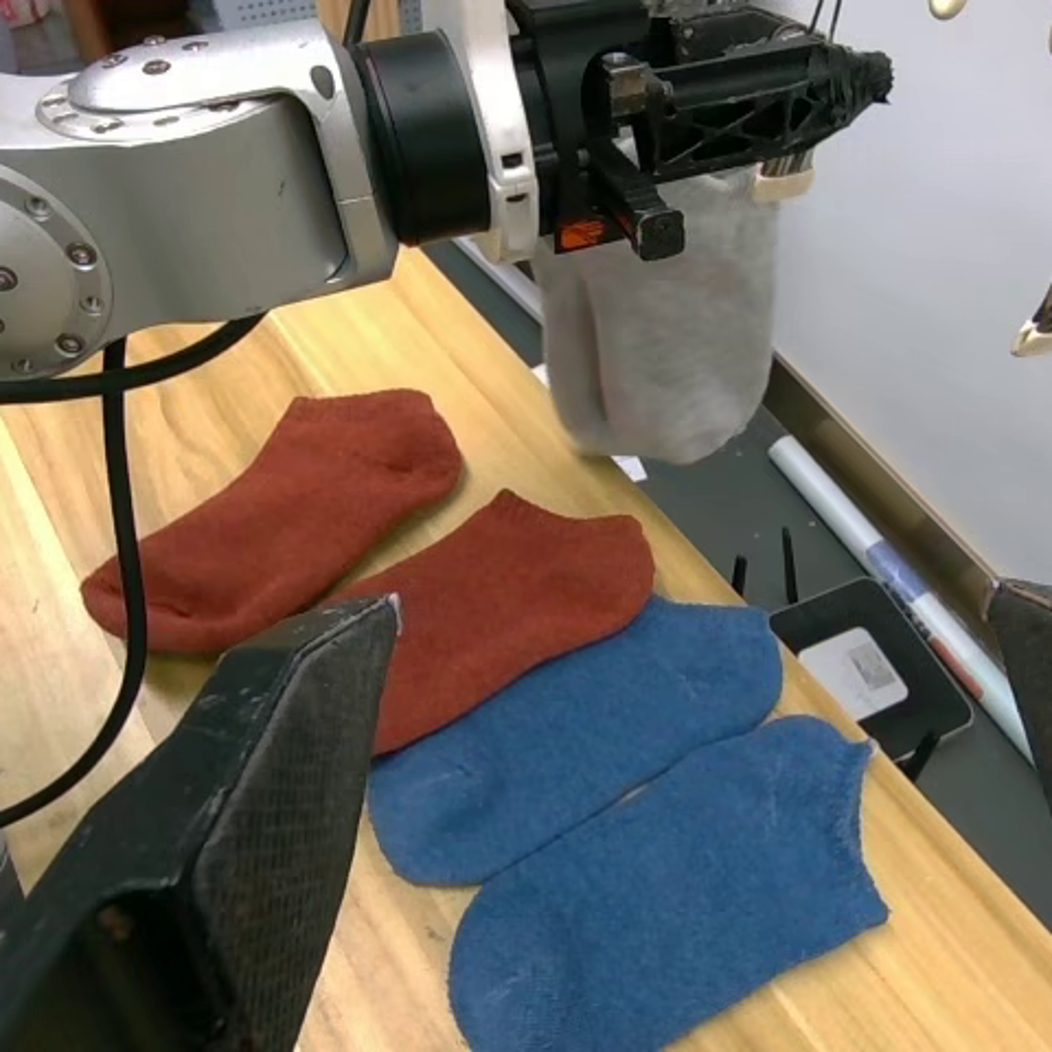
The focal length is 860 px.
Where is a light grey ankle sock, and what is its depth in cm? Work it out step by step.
Location: (660, 329)
Opposite edges: (543, 335), (773, 309)
Size in the image = √((773 − 543)² + (335 − 309)²) = 231 px
Actual size ≈ 9.5 cm
Distance = focal length × actual size / size in the image = 860 × 9.5 / 231 = 35.4 cm
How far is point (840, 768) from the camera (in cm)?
33.2
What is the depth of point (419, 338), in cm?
46.5
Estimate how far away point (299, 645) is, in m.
0.080
